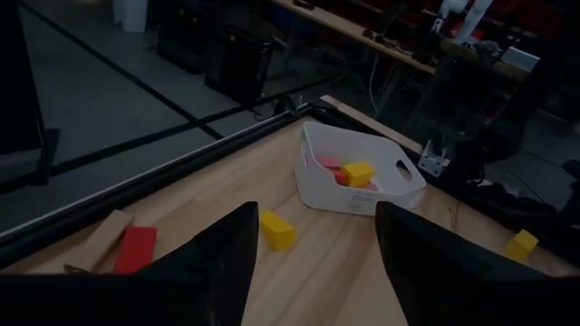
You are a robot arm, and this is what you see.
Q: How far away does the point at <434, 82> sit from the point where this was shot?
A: The camera is 241.8 centimetres from the point at <434, 82>.
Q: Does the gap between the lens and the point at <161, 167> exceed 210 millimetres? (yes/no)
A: yes
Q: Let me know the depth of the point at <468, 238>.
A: 52.6 centimetres from the camera.
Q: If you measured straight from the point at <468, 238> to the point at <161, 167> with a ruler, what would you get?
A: I get 52.9 centimetres.
